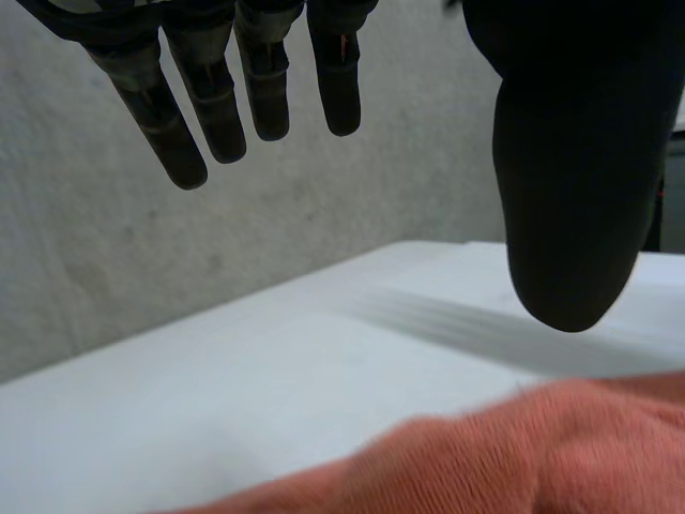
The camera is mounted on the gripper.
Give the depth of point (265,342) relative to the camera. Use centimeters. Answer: Its depth is about 50.5 centimeters.
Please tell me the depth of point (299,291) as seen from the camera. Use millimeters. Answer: 690 millimeters, roughly.
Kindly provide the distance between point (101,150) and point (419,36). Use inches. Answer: The distance is about 28.1 inches.
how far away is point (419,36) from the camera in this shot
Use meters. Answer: Depth: 0.937 meters.
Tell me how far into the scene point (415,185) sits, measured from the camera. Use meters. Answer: 0.974 meters or so.
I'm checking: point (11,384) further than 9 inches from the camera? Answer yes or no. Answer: Yes.
